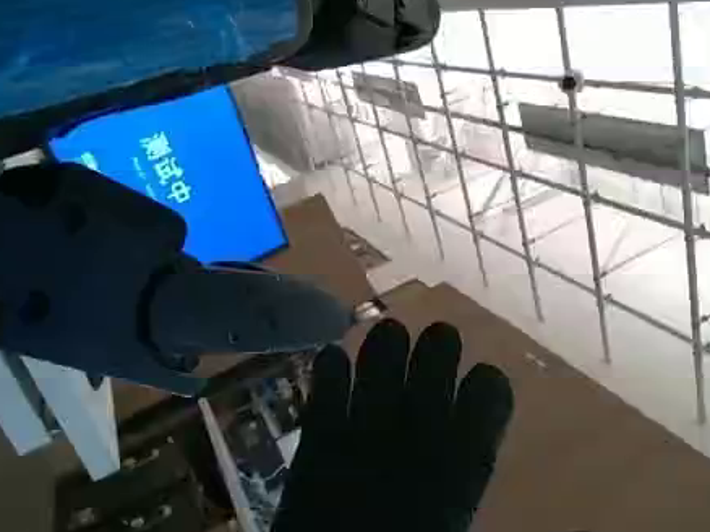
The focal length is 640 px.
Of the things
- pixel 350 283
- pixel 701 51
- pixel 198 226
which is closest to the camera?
pixel 198 226

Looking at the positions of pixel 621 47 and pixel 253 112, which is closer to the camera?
pixel 621 47

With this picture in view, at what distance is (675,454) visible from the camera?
284.5cm

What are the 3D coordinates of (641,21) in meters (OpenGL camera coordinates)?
(1.316, 1.126, -2.935)

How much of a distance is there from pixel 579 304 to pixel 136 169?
130.43 inches

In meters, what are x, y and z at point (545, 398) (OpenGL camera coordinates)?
(0.917, -0.635, -3.186)

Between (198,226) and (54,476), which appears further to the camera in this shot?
(54,476)

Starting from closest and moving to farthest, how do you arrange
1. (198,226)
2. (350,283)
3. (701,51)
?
(198,226)
(701,51)
(350,283)

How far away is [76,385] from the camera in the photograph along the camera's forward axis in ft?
3.853

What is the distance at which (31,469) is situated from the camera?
295.0 cm

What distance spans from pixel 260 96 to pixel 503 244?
259.7 cm

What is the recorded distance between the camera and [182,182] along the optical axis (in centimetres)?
124.9

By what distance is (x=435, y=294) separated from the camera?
4.028m

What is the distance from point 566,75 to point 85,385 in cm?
298.0

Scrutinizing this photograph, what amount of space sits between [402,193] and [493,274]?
1.046 m

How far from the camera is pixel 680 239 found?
3.399 m

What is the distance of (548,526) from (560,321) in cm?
161.4

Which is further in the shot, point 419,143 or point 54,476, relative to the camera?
point 419,143

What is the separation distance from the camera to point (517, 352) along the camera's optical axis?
11.435 ft

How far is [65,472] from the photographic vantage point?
3212 mm

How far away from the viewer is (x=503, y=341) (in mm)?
3577

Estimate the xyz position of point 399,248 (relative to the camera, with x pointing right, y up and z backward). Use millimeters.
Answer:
(345, 140, -5057)

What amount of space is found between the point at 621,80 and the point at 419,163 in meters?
1.813
